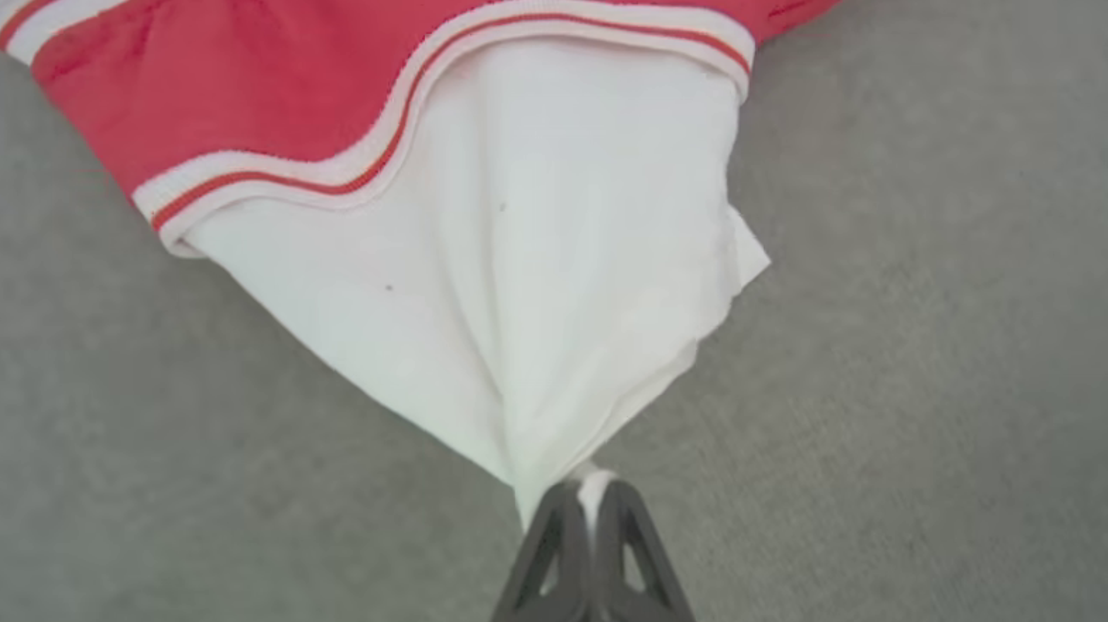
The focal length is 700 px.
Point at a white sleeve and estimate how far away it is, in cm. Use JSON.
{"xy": [521, 267], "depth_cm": 16.2}
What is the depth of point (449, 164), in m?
0.178
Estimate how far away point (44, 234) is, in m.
0.206
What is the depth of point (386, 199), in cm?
17.8
